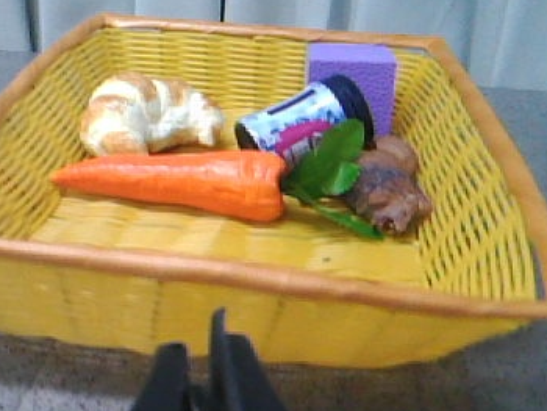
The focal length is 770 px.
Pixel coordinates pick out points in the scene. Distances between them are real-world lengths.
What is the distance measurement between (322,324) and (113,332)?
83mm

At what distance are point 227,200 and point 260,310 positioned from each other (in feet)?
0.52

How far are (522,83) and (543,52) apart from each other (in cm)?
3.3

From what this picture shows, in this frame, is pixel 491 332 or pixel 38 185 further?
pixel 38 185

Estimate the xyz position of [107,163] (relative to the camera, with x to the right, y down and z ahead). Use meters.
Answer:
(-0.098, -0.025, 0.448)

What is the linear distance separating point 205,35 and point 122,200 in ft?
0.67

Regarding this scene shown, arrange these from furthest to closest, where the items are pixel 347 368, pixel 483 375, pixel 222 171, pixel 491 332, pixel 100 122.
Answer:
pixel 100 122 → pixel 222 171 → pixel 483 375 → pixel 347 368 → pixel 491 332

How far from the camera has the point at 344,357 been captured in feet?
1.03

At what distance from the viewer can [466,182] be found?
428mm

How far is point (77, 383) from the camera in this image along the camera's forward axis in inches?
12.70

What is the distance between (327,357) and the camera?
0.32 m

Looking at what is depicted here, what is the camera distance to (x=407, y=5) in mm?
745

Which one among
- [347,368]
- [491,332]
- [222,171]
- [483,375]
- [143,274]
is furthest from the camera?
[222,171]

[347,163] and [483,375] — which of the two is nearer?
[483,375]

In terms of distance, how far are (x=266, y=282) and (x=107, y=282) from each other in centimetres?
5.9

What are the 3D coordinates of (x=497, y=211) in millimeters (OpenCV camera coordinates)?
(104, 3, 374)

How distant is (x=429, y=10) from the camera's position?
75.3 cm

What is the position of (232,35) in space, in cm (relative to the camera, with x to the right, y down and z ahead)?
(-3.3, -13.5, 60.8)

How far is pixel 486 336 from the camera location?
305 millimetres

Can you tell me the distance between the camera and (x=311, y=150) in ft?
1.52

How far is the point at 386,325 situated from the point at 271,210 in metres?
0.16

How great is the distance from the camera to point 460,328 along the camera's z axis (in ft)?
0.97

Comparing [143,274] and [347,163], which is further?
[347,163]
